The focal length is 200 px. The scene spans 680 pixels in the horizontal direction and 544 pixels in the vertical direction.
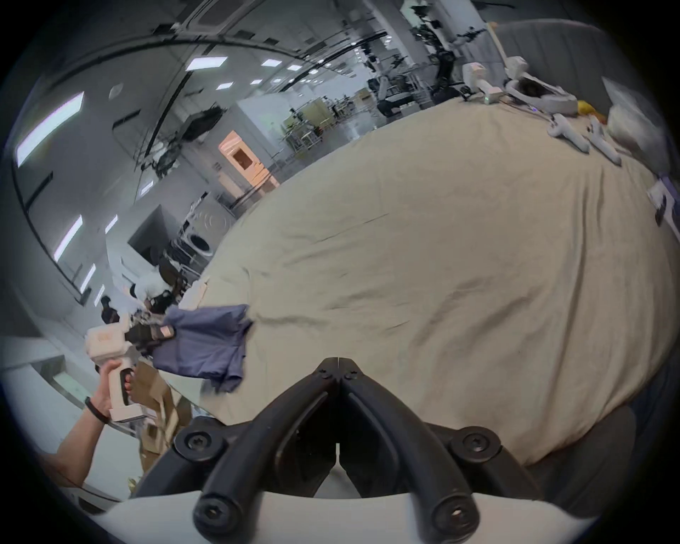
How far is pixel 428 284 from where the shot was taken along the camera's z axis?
0.22 metres

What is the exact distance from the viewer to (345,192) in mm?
495

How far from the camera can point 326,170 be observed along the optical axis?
2.437ft

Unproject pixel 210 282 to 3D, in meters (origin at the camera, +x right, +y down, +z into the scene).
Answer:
(-0.551, 0.043, 0.744)

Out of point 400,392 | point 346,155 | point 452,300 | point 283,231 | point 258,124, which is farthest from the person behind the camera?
point 258,124

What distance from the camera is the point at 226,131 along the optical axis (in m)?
5.28

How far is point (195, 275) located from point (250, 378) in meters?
3.70

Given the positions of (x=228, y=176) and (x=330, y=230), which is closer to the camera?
(x=330, y=230)

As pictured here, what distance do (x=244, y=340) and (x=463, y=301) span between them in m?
0.37

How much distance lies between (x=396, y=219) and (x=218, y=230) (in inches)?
109.49

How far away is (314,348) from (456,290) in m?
0.19

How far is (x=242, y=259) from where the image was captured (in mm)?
638

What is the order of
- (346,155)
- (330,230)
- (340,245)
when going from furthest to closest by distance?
(346,155), (330,230), (340,245)

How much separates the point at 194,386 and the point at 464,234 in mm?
644

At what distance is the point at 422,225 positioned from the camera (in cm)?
27.7

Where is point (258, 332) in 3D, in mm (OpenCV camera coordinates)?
(-151, 110, 340)

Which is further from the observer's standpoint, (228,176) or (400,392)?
(228,176)

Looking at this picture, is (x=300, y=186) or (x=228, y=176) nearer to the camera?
(x=300, y=186)

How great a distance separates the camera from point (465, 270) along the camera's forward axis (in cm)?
20.0

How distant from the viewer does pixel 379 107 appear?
289.0 cm

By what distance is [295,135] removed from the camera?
571.1 centimetres

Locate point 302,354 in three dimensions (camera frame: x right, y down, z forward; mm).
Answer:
(-51, 112, 257)

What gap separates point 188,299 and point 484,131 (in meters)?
1.27
